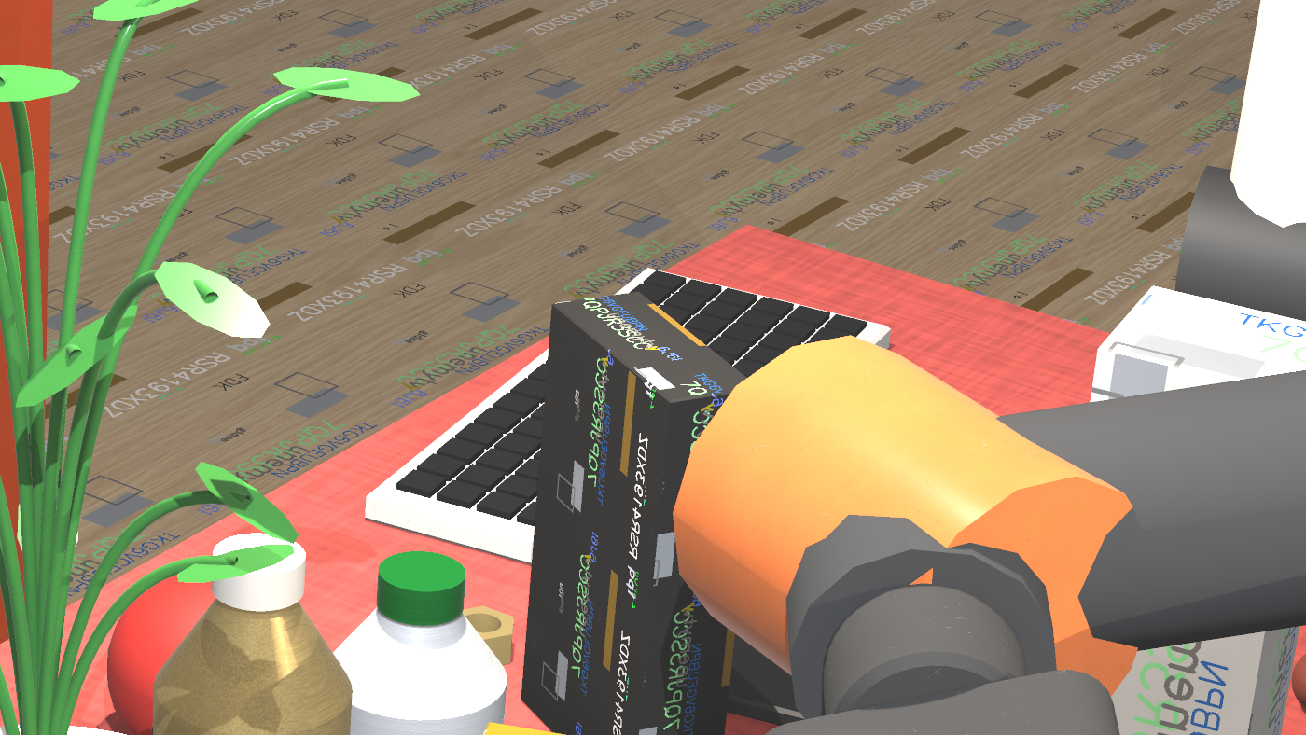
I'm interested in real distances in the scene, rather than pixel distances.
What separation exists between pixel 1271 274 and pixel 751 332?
310 millimetres

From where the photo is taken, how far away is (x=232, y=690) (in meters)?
1.202

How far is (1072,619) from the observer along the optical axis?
117.1 cm

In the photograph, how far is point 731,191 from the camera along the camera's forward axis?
3.948 m

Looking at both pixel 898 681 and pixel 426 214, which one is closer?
pixel 898 681

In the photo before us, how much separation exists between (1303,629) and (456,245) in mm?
2233

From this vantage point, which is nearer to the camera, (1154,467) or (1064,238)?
(1154,467)

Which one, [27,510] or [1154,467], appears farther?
[1154,467]

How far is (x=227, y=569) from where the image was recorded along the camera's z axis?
1.085 m

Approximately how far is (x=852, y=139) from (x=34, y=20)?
162.9 centimetres

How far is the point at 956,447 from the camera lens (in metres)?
1.158

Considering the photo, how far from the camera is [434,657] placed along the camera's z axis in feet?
4.155

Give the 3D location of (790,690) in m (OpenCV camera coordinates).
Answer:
(0.054, 0.128, 1.474)

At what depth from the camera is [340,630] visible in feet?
4.940

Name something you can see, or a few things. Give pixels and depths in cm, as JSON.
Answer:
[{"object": "bottle", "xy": [422, 656], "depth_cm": 126.6}]

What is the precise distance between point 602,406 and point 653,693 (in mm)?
108

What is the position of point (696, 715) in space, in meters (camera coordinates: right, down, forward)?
(0.016, 0.130, 1.390)

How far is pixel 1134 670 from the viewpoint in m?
1.350
